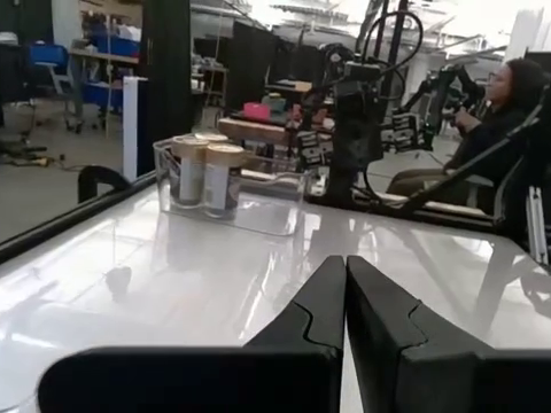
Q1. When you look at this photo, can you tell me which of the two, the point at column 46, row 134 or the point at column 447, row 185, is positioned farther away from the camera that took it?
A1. The point at column 46, row 134.

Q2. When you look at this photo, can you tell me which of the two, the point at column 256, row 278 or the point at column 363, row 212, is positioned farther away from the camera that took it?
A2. The point at column 363, row 212.

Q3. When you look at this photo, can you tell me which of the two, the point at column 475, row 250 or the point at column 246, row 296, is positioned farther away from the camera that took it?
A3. The point at column 475, row 250.

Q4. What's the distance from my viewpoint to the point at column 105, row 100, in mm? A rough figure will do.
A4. Roughly 4972mm.

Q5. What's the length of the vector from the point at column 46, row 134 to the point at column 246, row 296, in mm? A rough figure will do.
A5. Roughly 5085mm.

